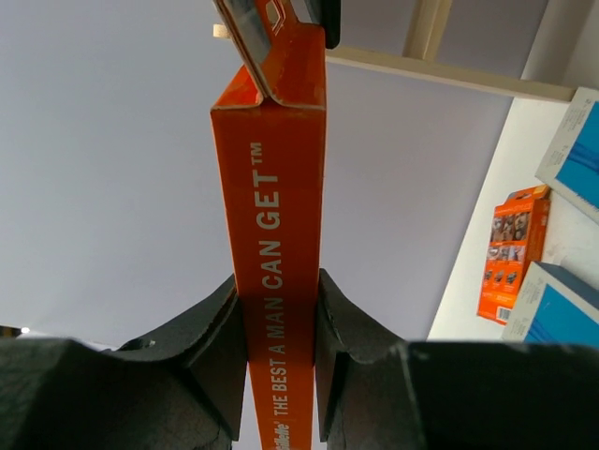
The estimated depth of the orange pack seen at (271, 187) from the camera is 3.5 in.
Comparing the spot at pixel (443, 71) with the spot at pixel (155, 62), the object at greater depth is the spot at pixel (155, 62).
Looking through the camera, the spot at pixel (379, 277) is about 30.8 in away.
The spot at pixel (156, 191) sits 29.7 in from the camera.
As the crow flies, the spot at pixel (416, 242) to the orange pack seen at (271, 187) is 27.8 in.
From the viewpoint of this photo, the spot at pixel (416, 242) is 29.5 in away.
The spot at pixel (155, 62) and the spot at pixel (32, 148) sit about 12.7 in from each other.
